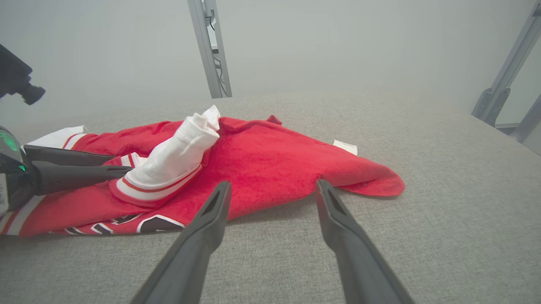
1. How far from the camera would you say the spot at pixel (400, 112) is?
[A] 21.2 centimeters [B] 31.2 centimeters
B
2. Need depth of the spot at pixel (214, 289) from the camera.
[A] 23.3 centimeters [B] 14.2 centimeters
B
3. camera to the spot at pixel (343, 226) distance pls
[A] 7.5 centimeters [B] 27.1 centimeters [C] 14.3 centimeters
A
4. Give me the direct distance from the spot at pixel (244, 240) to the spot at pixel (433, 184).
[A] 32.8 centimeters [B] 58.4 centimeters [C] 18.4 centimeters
C
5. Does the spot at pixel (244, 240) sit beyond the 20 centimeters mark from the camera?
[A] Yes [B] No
B
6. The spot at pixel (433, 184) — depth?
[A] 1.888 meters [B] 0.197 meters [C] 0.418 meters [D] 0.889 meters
B
